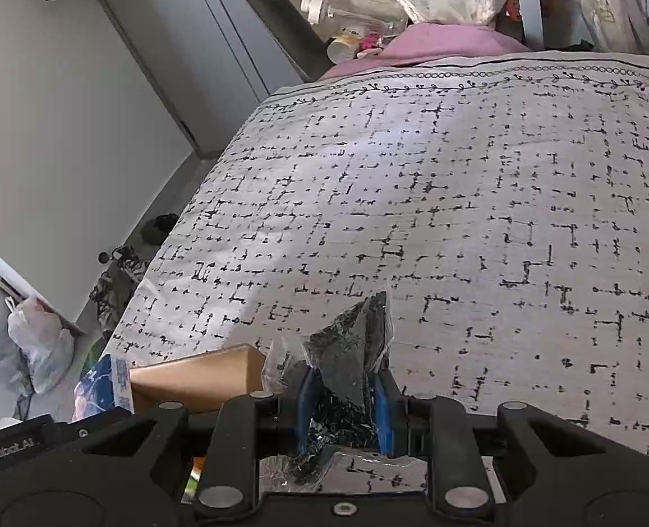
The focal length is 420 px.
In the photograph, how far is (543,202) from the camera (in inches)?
13.42

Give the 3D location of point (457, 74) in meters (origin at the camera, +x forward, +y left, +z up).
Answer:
(0.543, -0.189, 0.275)

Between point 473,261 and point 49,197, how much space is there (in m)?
1.35

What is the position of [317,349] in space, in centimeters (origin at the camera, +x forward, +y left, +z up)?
(13.9, 0.3, -2.9)

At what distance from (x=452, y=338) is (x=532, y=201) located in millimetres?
154

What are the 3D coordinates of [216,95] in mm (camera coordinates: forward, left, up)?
(1450, 408, 630)

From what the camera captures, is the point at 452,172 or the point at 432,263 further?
the point at 452,172

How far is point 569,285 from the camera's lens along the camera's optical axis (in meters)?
0.28

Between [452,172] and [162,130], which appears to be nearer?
[452,172]

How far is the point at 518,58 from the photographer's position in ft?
1.67

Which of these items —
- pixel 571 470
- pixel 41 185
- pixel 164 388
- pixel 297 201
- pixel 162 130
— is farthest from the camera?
pixel 162 130

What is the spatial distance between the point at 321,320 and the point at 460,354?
0.13 meters

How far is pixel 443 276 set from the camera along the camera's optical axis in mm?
339

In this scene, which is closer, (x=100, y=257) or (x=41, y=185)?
(x=41, y=185)

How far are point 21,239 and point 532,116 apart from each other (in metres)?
1.38

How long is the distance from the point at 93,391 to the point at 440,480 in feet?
0.69

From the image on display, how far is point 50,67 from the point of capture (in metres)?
1.08

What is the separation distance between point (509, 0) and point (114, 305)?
4.389 feet

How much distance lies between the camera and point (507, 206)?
355 millimetres

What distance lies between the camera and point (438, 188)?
0.42 meters

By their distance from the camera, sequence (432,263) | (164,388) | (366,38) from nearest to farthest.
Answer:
(164,388) → (432,263) → (366,38)

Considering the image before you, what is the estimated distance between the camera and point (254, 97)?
4.587ft

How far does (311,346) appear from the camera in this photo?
0.461 ft
